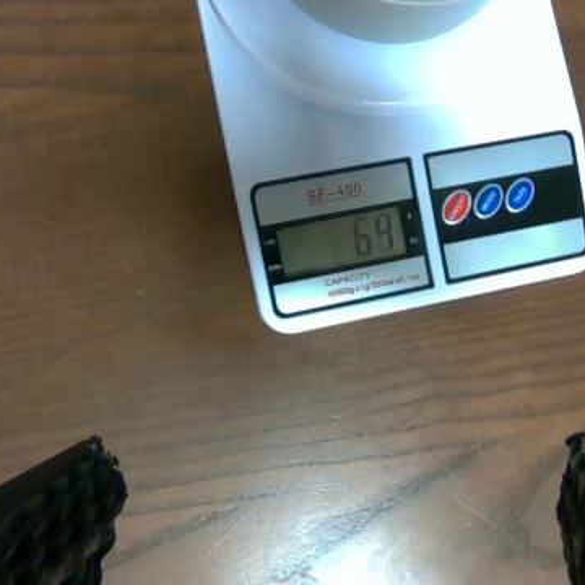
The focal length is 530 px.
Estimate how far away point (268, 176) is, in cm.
21.2
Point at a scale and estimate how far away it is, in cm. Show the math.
Pixel: (389, 138)
Opposite edges: (231, 170), (575, 101)
Span in the image = sqrt((575 - 231)^2 + (170 - 101)^2) = 351 px
Real span ≈ 15.1 cm
Depth = focal length * real span / span in the image = 530 * 15.1 / 351 = 22.8 cm
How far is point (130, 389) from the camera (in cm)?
22.0
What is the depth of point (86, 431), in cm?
21.7
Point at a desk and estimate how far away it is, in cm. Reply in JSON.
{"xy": [15, 194], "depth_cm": 22.1}
